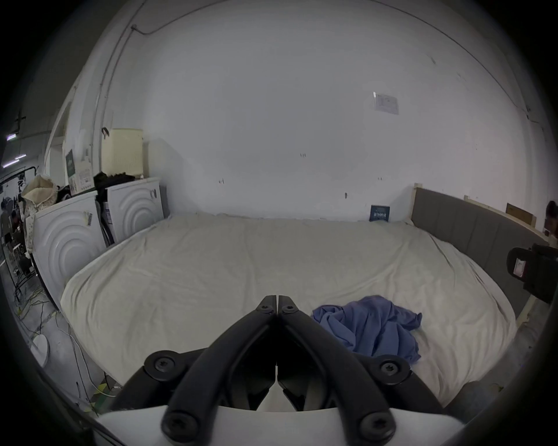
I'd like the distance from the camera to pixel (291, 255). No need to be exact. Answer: approximately 26 inches
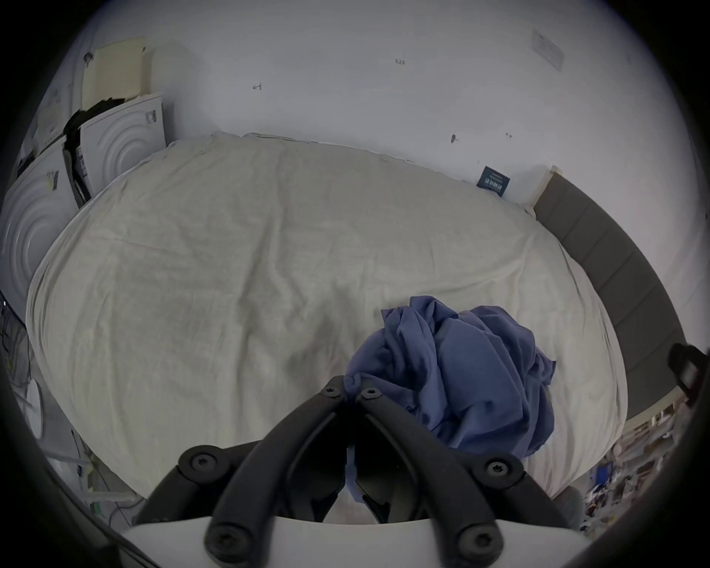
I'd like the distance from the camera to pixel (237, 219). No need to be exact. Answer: approximately 12 inches
